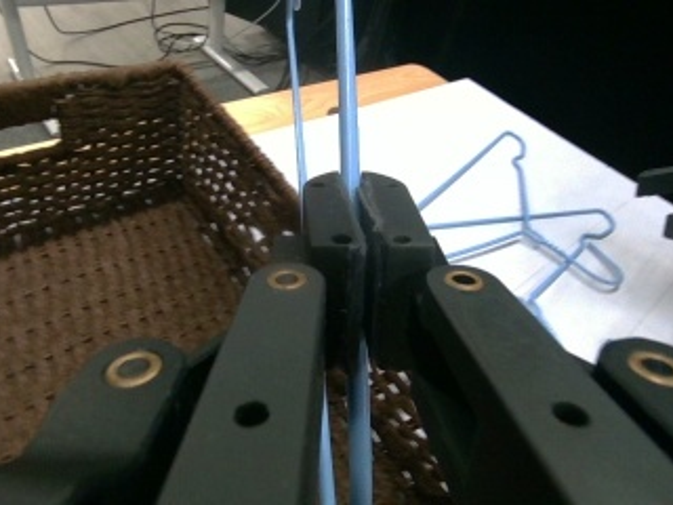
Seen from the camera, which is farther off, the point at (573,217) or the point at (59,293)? point at (573,217)
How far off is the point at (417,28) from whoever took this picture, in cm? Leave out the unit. 147.2
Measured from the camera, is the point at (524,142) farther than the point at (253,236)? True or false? True.
